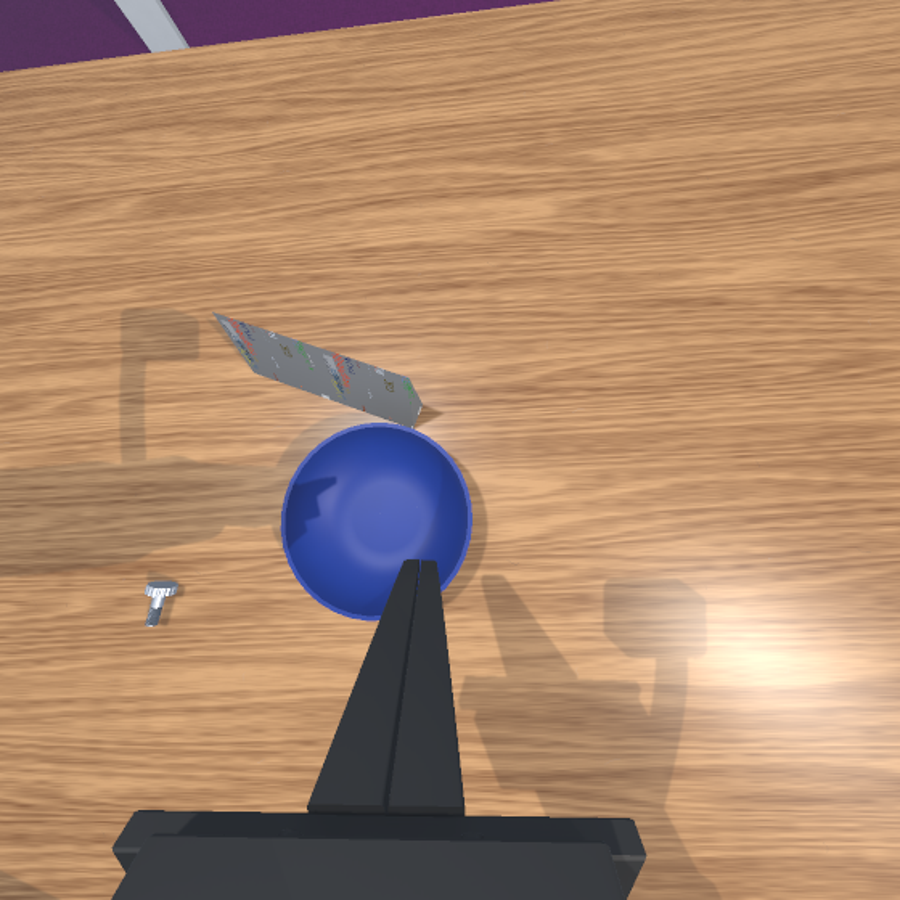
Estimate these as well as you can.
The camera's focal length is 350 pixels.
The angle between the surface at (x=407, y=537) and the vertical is 90°.
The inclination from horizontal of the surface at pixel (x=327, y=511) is 34°.
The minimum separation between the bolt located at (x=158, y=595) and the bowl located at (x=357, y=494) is 105 mm.
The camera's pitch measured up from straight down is 9°.
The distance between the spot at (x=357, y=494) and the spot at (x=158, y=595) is 160 mm.
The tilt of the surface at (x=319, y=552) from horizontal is 46°.
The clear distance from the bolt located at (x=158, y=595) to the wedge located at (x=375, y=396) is 176 mm.
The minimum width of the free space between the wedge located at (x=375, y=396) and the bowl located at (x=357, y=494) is 16 mm.
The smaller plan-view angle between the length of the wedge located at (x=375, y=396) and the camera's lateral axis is 20°.
